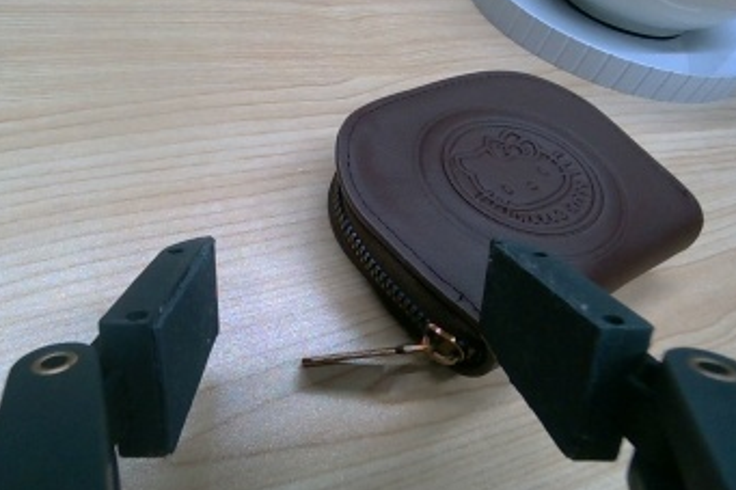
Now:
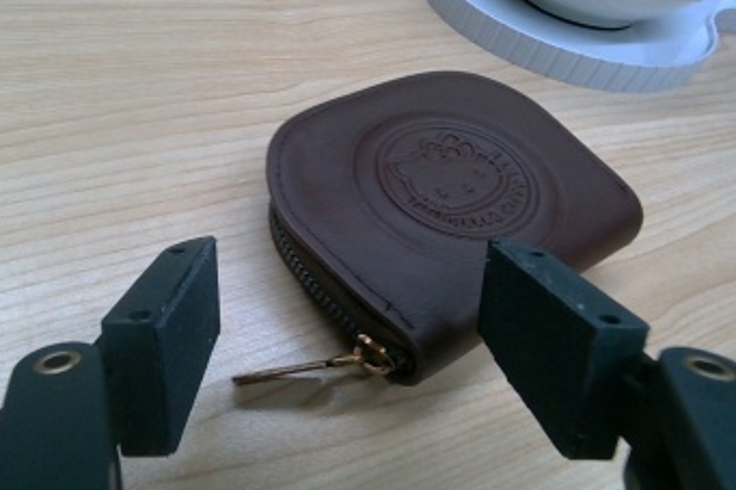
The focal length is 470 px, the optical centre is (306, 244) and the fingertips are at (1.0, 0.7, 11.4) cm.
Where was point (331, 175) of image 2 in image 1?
[398, 167]
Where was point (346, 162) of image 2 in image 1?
[412, 155]
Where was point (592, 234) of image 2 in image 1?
[654, 236]
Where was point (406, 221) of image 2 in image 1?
[474, 214]
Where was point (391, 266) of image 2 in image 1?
[462, 258]
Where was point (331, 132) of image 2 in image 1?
[396, 125]
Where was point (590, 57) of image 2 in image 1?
[639, 64]
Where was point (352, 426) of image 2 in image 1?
[415, 413]
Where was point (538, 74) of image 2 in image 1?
[585, 79]
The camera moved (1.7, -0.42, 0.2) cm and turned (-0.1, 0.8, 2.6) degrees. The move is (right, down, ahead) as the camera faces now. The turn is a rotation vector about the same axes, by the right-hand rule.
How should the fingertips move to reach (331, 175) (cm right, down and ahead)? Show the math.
Match in image 1: (398, 167)
Lens distortion: small
Without the rotation = (398, 167) rotated by (0.1, -0.8, -2.6) degrees = (388, 162)
Disparity in x = 388 - 331 = 57 px
Pixels from centre = 388 - 306 = 82 px
Depth = (focal length × move right - pixels from centre × move ahead) / disparity = (470 × 1.7 - 82 × 0.2) / 57 = (799 - 16.4) / 57 = 782.6 / 57 = 13.7 cm
Right of the camera = (x - centre x) × depth / focal length = (331 - 306) × 13.7 / 470 = 0.7 cm
Down from the camera = (y - centre y) × depth / focal length = (175 - 244) × 13.7 / 470 = -2.0 cm
Offset = (right, down, depth) - fingertips = (0.7, -2.0, 13.7) - (1.0, 0.7, 11.4) = (-0.3, -2.7, 2.3) cm
Is that point where the fingertips would close? no
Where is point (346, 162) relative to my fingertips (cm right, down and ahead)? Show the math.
Match in image 1: (412, 155)
Lens distortion: small
Without the rotation = (412, 155) rotated by (0.1, -0.8, -2.6) degrees = (401, 150)
Disparity in x = 401 - 346 = 55 px
Pixels from centre = 401 - 306 = 95 px
Depth = (focal length × move right - pixels from centre × move ahead) / disparity = (470 × 1.7 - 95 × 0.2) / 55 = (799 - 19) / 55 = 780 / 55 = 14.2 cm
Right of the camera = (x - centre x) × depth / focal length = (346 - 306) × 14.2 / 470 = 1.2 cm
Down from the camera = (y - centre y) × depth / focal length = (162 - 244) × 14.2 / 470 = -2.5 cm
Offset = (right, down, depth) - fingertips = (1.2, -2.5, 14.2) - (1.0, 0.7, 11.4) = (0.2, -3.2, 2.8) cm
Is that point where the fingertips would close? no
